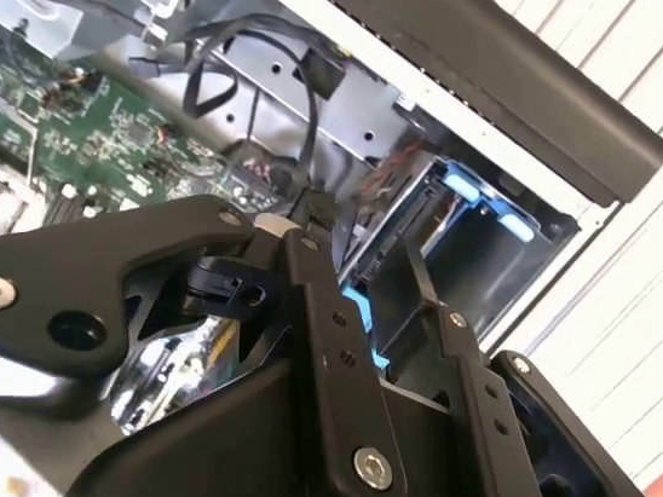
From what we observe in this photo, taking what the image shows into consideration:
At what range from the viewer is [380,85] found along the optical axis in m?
0.254

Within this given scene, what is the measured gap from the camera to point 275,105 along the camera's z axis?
34.9cm

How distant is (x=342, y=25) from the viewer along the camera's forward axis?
0.184 meters

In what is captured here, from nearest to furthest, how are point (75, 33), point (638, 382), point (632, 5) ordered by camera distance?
1. point (75, 33)
2. point (632, 5)
3. point (638, 382)

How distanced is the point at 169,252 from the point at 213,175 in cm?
27.5

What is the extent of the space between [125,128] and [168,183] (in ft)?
0.159

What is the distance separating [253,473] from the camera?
0.063 meters

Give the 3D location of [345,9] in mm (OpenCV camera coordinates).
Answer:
(5, -91, 183)

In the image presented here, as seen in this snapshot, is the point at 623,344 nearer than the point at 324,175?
No

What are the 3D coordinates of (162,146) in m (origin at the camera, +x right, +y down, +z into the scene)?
(-0.122, -0.074, 0.351)

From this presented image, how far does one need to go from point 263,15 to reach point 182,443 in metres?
0.229

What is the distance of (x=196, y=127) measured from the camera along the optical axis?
1.169 ft

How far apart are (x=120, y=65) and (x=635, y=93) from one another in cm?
37.3

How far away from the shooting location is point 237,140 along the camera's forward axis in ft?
1.174

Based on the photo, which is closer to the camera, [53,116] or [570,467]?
[570,467]

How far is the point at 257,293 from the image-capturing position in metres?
0.109

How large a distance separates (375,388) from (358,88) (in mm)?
208

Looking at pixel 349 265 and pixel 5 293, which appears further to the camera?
pixel 349 265

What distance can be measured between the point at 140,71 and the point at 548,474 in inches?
13.64

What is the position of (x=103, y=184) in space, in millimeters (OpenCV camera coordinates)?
(-170, -48, 361)

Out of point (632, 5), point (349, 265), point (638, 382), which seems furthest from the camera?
point (638, 382)

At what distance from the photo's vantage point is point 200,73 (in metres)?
0.263

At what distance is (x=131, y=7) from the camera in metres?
0.286
